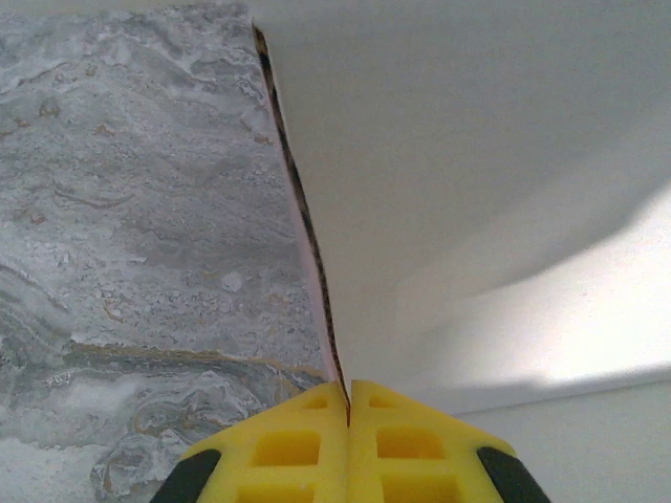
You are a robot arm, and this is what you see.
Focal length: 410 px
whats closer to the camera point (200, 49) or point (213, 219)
Point (213, 219)
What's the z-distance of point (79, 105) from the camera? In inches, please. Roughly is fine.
About 10 in
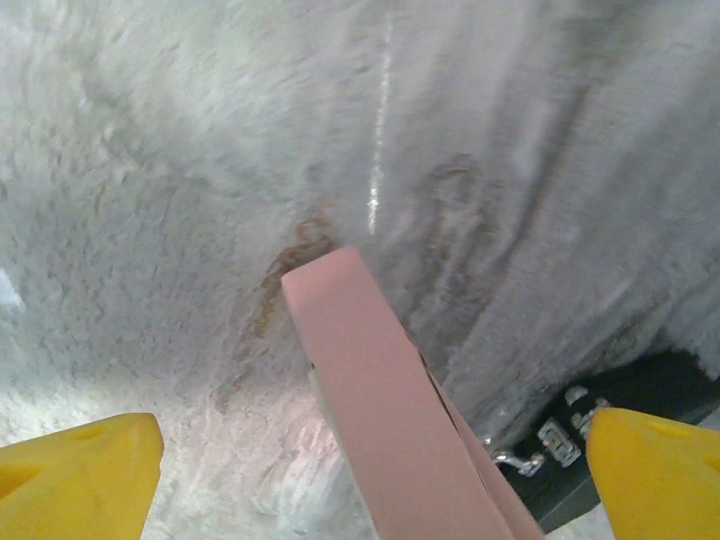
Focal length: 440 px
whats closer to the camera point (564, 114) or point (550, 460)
Point (564, 114)
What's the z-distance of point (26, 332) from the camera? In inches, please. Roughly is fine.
About 6 in
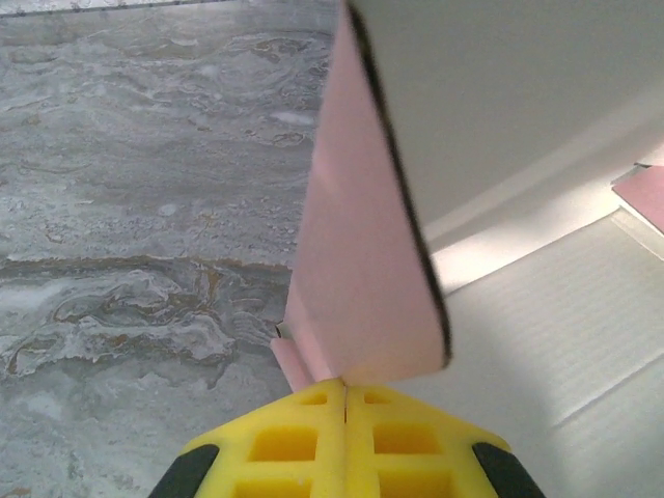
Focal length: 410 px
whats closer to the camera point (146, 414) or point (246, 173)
Point (146, 414)
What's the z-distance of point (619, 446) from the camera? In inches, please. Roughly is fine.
About 6 in
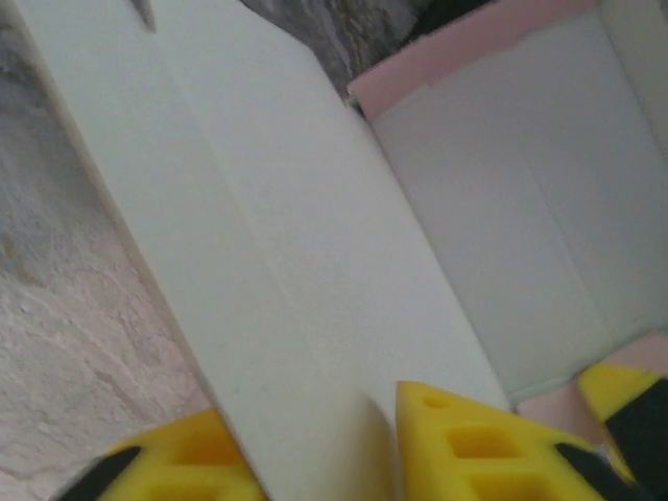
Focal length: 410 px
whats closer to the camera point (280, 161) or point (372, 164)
Point (280, 161)
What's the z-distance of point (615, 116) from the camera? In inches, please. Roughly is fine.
About 8 in
